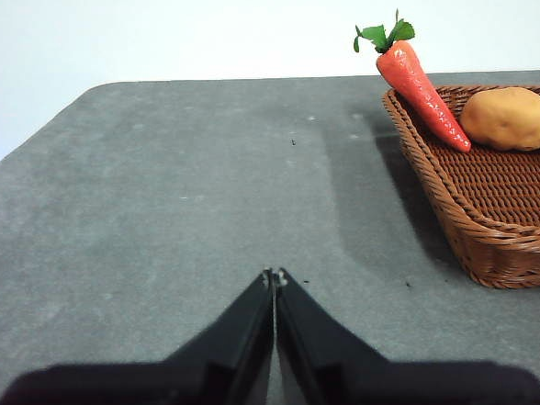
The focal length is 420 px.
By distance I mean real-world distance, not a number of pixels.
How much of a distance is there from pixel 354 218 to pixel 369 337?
129 mm

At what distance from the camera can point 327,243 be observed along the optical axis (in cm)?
33.8

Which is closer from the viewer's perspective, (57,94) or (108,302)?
(108,302)

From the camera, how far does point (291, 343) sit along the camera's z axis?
0.093 m

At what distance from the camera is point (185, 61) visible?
71.4 cm

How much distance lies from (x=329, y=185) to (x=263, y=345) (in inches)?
12.61

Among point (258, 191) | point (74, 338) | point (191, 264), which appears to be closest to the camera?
point (74, 338)

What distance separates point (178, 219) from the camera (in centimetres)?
37.2

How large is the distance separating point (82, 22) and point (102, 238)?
49.2cm

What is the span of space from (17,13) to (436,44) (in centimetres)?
69.1

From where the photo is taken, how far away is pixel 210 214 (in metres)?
0.377

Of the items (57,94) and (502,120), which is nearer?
(502,120)

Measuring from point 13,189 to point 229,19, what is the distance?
1.413 ft

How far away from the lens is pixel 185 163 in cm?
46.2

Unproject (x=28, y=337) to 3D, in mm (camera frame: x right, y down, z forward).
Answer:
(-152, 85, 266)

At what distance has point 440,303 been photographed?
0.282 m

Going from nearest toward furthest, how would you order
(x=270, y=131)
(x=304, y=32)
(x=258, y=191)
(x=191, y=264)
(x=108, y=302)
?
1. (x=108, y=302)
2. (x=191, y=264)
3. (x=258, y=191)
4. (x=270, y=131)
5. (x=304, y=32)

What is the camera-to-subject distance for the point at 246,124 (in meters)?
0.555

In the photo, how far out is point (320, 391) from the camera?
7.0 cm

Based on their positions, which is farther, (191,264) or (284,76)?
(284,76)

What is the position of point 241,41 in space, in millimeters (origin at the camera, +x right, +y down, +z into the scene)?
(-47, -270, 700)

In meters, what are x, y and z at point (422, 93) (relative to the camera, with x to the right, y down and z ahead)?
(0.160, -0.115, 0.437)

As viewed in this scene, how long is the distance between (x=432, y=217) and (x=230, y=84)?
0.453 metres
